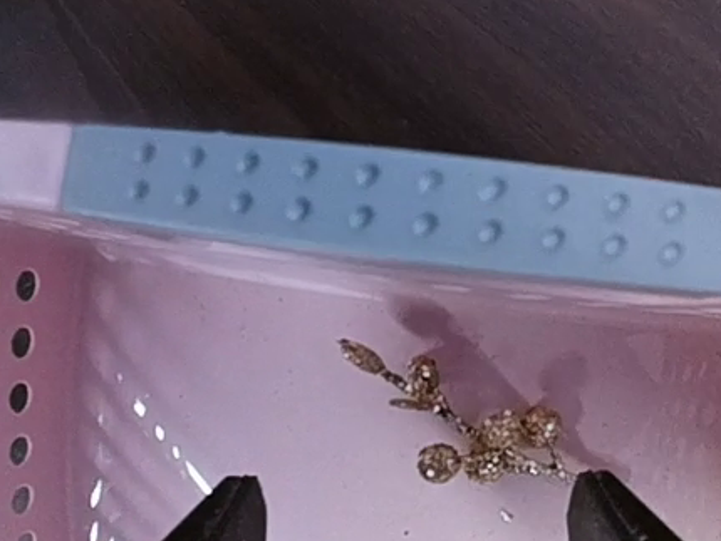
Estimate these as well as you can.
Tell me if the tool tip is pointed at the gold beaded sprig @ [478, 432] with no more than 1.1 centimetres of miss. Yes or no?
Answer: No.
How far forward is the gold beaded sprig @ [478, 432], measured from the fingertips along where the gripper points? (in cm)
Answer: About 3.4 centimetres.
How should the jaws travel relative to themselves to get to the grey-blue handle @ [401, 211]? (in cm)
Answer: Left by 0.2 centimetres; up by 6.3 centimetres; back by 1.1 centimetres.
